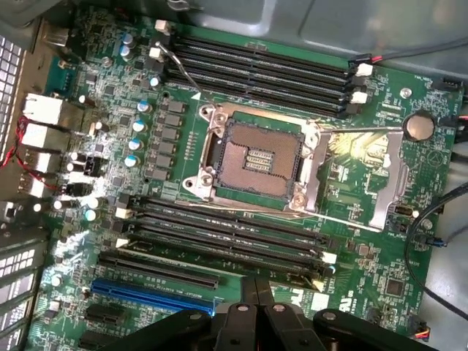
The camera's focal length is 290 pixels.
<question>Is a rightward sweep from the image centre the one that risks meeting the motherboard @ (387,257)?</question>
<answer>Yes.</answer>
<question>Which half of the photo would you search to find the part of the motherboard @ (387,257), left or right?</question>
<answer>Right.</answer>
